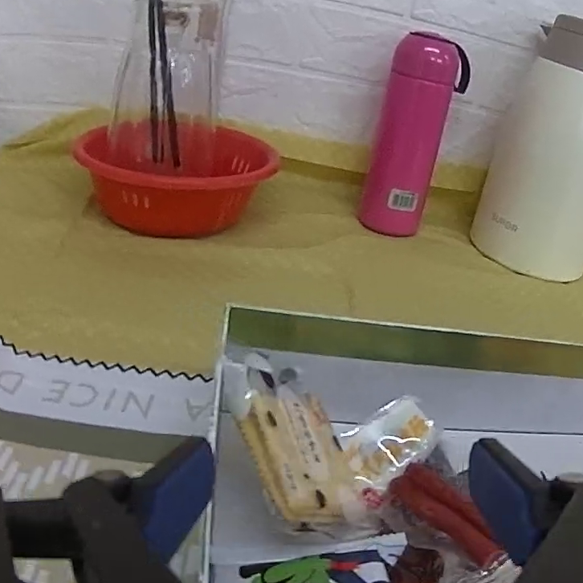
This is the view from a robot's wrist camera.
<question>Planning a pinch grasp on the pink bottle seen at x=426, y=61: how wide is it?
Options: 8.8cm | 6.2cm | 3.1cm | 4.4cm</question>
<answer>6.2cm</answer>
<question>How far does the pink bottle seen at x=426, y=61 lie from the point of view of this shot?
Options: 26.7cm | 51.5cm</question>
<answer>51.5cm</answer>
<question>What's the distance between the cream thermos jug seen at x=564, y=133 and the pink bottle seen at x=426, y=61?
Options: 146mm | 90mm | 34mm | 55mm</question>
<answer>146mm</answer>
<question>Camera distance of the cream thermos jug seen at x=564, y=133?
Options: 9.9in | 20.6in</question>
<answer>20.6in</answer>
